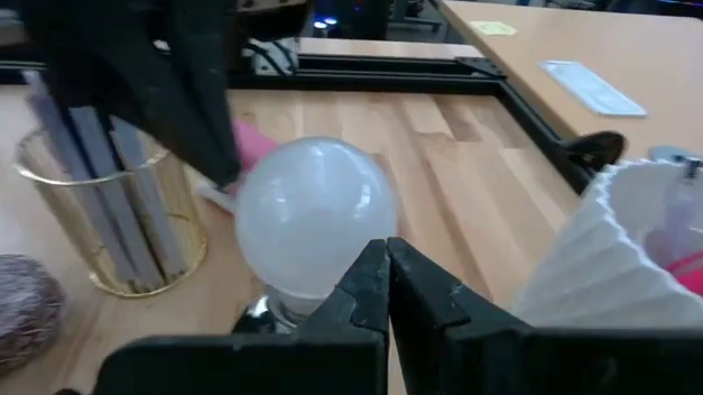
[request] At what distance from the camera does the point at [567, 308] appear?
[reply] Roughly 6.9 inches from the viewpoint.
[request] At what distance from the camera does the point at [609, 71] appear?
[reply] Roughly 24.4 inches from the viewpoint.
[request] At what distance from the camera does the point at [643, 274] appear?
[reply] Roughly 5.5 inches from the viewpoint.
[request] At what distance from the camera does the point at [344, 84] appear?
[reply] Roughly 18.4 inches from the viewpoint.
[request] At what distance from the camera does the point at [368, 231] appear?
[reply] Roughly 4.8 inches from the viewpoint.
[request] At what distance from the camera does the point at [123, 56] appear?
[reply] Roughly 4.8 inches from the viewpoint.
